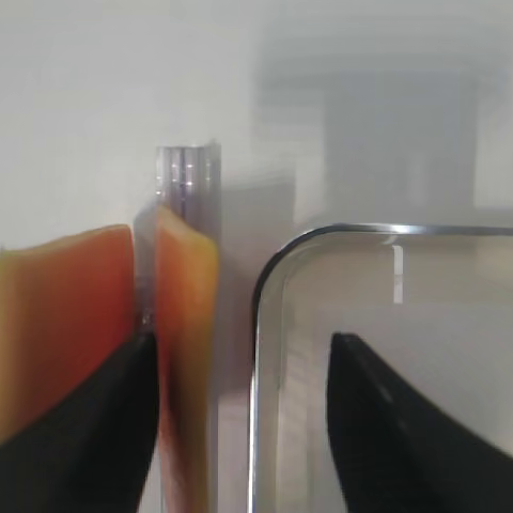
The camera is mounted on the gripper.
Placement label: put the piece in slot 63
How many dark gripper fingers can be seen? There are two dark gripper fingers.
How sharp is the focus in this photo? Soft and somewhat blurry
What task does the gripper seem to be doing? Picking up or placing a slab-like piece
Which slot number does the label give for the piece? Slot 63
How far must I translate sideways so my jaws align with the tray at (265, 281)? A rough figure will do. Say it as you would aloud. Right by one centimetre.
